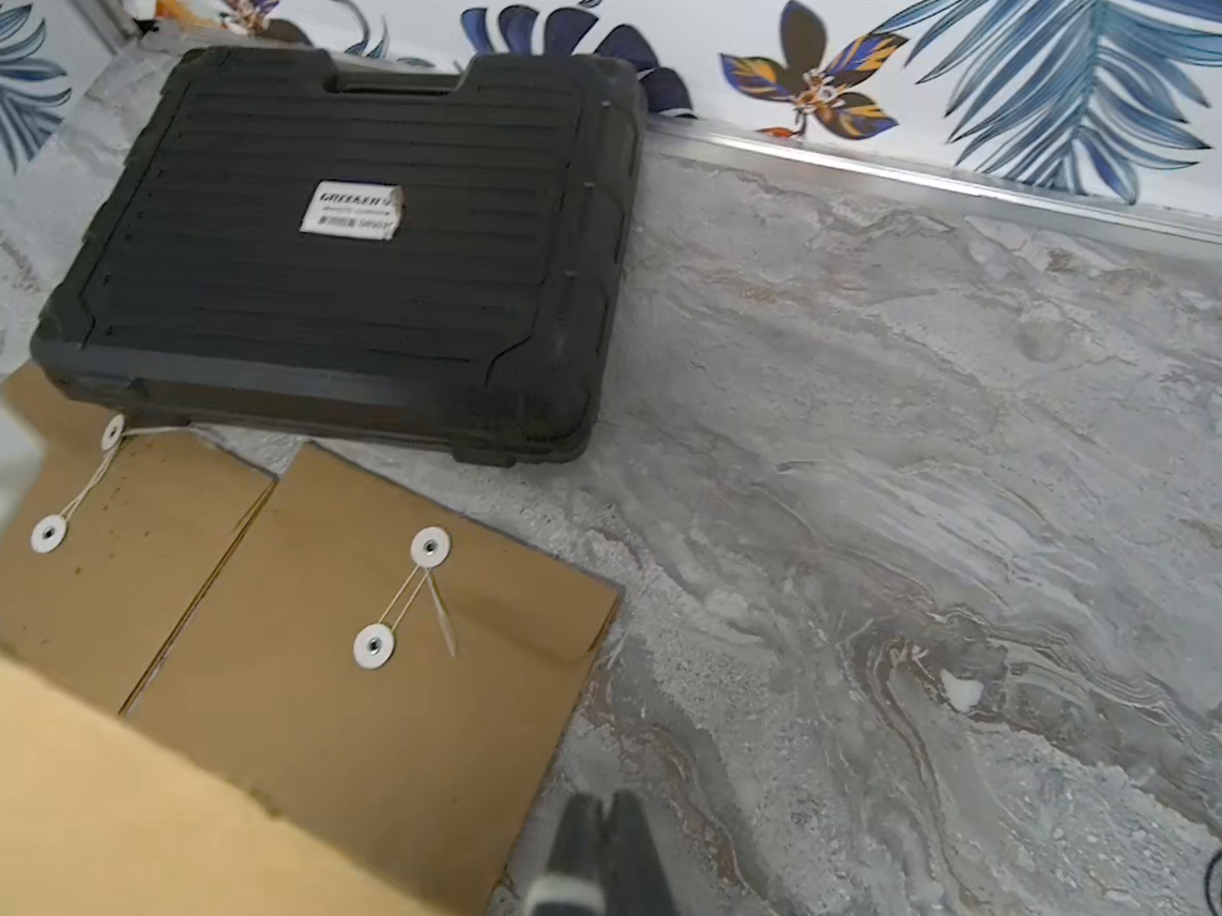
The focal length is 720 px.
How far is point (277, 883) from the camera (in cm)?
9.4
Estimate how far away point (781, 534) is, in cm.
43.7
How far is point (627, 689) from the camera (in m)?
0.41
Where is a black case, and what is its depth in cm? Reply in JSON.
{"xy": [437, 337], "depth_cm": 42.6}
